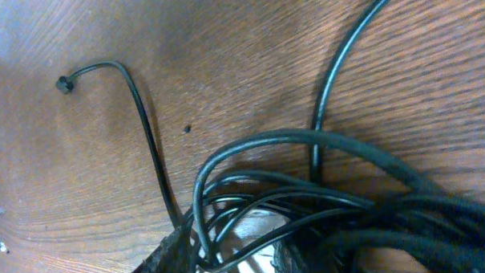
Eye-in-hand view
How much left-right adjustment before the fingers are lined up with the small connector at (63, 83)?
13.5 centimeters left
Approach-axis distance from fingertips to the small connector at (63, 83), please.
13.1 centimeters
